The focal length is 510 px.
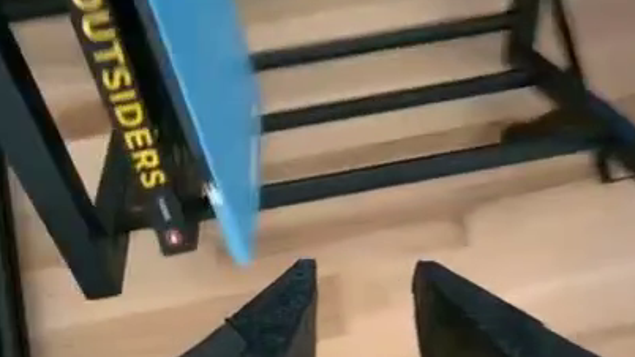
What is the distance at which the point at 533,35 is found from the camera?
14.08 inches

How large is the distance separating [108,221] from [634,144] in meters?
0.258

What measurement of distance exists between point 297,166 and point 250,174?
11.9 cm

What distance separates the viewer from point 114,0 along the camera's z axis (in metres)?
0.173

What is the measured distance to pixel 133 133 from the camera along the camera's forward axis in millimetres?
200

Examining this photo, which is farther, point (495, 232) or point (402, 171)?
point (495, 232)

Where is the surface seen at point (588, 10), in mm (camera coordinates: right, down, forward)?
(211, -131, 405)

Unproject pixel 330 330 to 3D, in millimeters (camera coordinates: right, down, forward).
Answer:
(9, 108, 359)

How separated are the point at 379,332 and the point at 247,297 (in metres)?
0.097

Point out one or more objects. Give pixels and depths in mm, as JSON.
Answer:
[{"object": "blue book", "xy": [172, 52], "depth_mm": 181}]

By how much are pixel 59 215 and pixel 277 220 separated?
186 millimetres

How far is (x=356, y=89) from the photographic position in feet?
1.268

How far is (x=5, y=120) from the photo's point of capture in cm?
17.0

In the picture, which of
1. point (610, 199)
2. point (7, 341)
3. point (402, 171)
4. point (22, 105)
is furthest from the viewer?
point (610, 199)

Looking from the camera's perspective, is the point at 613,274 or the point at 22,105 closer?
the point at 22,105

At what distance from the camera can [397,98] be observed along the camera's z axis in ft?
1.044

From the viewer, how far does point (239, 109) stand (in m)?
0.266

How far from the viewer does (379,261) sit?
36.9cm
